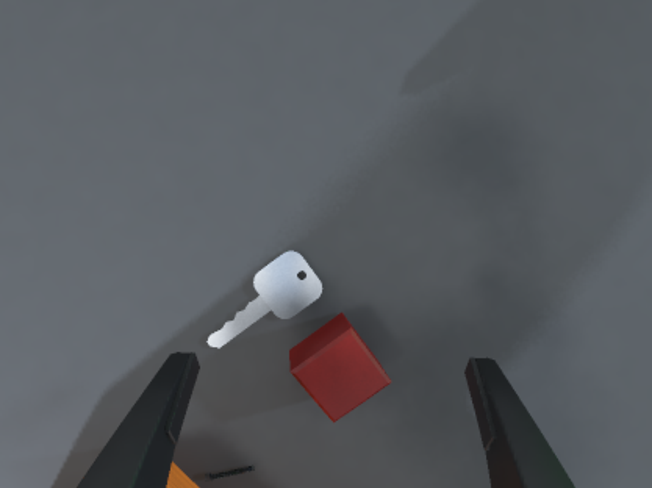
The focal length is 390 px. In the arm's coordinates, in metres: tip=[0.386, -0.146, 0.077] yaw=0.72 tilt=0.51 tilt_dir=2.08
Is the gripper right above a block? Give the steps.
Block: at (336, 368)
Spot straight below the gripper: (312, 303)
Offset right in the picture ≈ 0.008 m
Offset up in the picture ≈ -0.020 m
Picture right, in the arm's axes = (cos(yaw), sin(yaw)) = (cos(0.72), sin(0.72)) = (0.752, 0.659)
Picture up, in the arm's axes = (-sin(yaw), cos(yaw)) = (-0.659, 0.752)
Move = offset right × picture right + offset up × picture up = 0.008 × (0.752, 0.659) + (-0.020) × (-0.659, 0.752) = (0.019, -0.010) m
Target = tip + move = (0.386, -0.146) + (0.019, -0.010) = (0.405, -0.156) m
Length of the move = √(0.019² + (-0.010)²) = 0.021 m
Lined up (within 0.02 m)? 0.021 ≥ 0.02, so no
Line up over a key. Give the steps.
Key: at (274, 294)
Spot straight below the gripper: (312, 303)
Offset right in the picture ≈ -0.017 m
Offset up in the picture ≈ 0.005 m
Picture right, in the arm's axes = (cos(yaw), sin(yaw)) = (cos(0.72), sin(0.72)) = (0.752, 0.659)
Picture up, in the arm's axes = (-sin(yaw), cos(yaw)) = (-0.659, 0.752)
Move = offset right × picture right + offset up × picture up = -0.017 × (0.752, 0.659) + 0.005 × (-0.659, 0.752) = (-0.016, -0.007) m
Target = tip + move = (0.386, -0.146) + (-0.016, -0.007) = (0.370, -0.153) m
Length of the move = √((-0.016)² + (-0.007)²) = 0.017 m
Lined up already (within 0.02 m)? 0.017 < 0.02, so yes
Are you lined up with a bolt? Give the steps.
Bolt: at (227, 473)
Spot straight below the gripper: (312, 303)
Offset right in the picture ≈ -0.044 m
Offset up in the picture ≈ -0.089 m
Picture right, in the arm's axes = (cos(yaw), sin(yaw)) = (cos(0.72), sin(0.72)) = (0.752, 0.659)
Picture up, in the arm's axes = (-sin(yaw), cos(yaw)) = (-0.659, 0.752)
Move = offset right × picture right + offset up × picture up = -0.044 × (0.752, 0.659) + (-0.089) × (-0.659, 0.752) = (0.026, -0.096) m
Target = tip + move = (0.386, -0.146) + (0.026, -0.096) = (0.412, -0.242) m
Length of the move = √(0.026² + (-0.096)²) = 0.099 m
Lined up (within 0.02 m)? 0.099 ≥ 0.02, so no
